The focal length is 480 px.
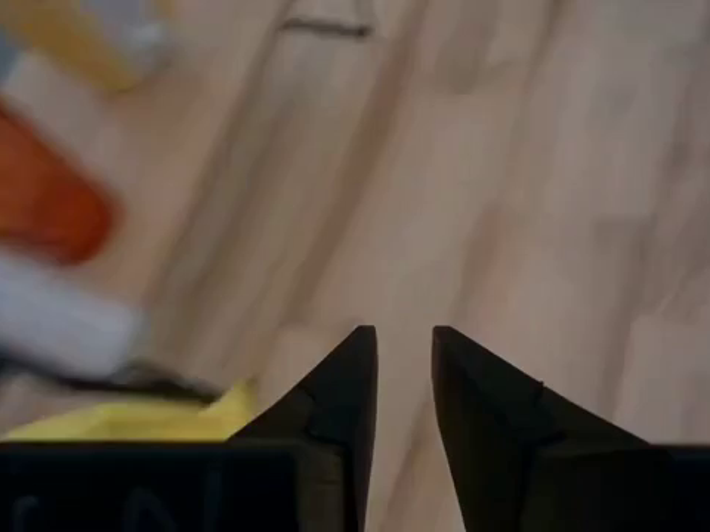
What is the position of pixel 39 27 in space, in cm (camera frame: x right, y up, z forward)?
(-17.9, 13.6, 27.6)

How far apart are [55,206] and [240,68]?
153mm

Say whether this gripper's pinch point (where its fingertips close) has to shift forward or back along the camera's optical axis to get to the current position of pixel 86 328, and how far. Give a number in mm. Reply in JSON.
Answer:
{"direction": "forward", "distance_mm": 187}

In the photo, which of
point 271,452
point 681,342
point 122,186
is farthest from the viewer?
point 681,342

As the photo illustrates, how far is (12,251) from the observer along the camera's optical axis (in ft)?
1.056

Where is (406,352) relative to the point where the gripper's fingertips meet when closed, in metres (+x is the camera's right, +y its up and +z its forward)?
(0.030, -0.053, 0.294)

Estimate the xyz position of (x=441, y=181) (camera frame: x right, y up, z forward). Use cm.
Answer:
(8.1, 7.9, 44.6)

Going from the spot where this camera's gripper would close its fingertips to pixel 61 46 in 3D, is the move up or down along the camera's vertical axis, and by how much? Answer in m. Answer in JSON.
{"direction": "up", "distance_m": 0.154}

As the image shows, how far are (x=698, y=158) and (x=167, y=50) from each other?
0.449 metres

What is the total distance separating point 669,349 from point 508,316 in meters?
0.126

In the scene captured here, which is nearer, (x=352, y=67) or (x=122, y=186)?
(x=122, y=186)

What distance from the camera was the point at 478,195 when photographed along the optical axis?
43.5 centimetres

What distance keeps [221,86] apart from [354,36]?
236 millimetres

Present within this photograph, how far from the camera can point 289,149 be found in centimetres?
48.5

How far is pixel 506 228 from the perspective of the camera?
0.422 meters

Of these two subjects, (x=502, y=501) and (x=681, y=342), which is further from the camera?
(x=681, y=342)

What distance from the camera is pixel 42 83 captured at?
36.1 centimetres

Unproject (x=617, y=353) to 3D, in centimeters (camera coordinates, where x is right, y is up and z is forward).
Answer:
(21.0, -7.0, 37.4)

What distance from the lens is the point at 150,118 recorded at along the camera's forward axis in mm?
338

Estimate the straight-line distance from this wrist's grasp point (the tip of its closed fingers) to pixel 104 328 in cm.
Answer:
24.9

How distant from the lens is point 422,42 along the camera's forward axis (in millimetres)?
500

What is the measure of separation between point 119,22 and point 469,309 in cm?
32.4

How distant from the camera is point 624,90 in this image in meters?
0.444

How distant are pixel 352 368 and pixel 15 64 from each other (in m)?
0.426

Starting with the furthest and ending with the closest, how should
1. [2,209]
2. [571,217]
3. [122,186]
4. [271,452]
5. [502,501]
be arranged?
[571,217]
[122,186]
[2,209]
[502,501]
[271,452]

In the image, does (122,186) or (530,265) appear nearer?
(122,186)

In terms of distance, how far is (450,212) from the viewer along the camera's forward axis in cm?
43.5
